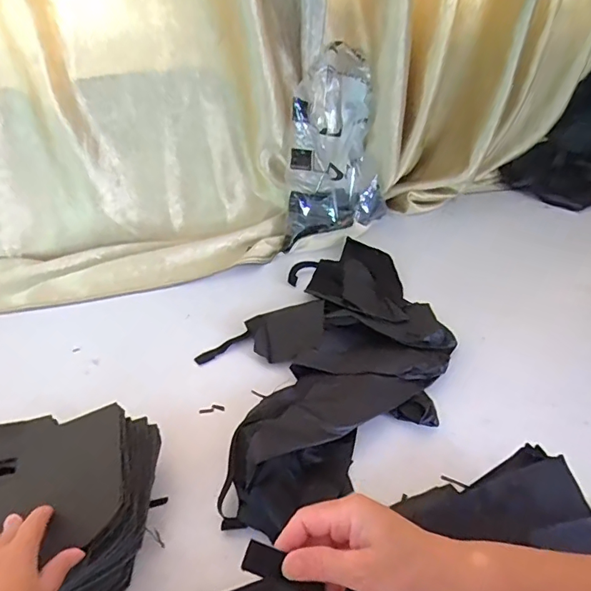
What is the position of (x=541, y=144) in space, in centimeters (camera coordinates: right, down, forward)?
(62.0, -37.9, 119.0)

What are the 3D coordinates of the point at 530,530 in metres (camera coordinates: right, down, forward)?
(0.221, 0.220, 0.444)

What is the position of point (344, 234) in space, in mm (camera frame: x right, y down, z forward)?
(101, -125, 973)

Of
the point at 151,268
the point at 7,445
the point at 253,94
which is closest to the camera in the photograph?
the point at 7,445

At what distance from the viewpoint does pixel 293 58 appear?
885 millimetres

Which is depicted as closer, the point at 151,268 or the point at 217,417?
the point at 217,417

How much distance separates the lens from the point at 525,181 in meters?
1.175

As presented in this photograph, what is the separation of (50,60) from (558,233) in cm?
106.0

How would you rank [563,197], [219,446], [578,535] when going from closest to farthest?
[578,535] → [219,446] → [563,197]

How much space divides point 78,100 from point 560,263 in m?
0.991

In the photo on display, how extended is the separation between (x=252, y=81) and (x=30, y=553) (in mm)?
759

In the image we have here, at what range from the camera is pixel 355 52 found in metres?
0.933

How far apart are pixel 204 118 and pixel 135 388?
52.0cm

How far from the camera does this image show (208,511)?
527 mm

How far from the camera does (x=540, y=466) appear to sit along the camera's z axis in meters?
0.479

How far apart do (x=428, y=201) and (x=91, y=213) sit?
2.372 feet

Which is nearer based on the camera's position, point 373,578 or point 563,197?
point 373,578

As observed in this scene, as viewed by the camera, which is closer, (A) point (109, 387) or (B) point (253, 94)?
(A) point (109, 387)

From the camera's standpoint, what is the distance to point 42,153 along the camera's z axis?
33.49 inches

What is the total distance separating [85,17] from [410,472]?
0.844m

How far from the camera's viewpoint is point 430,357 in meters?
0.670

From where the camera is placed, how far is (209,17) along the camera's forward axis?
78.3cm

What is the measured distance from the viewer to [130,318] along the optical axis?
787 millimetres
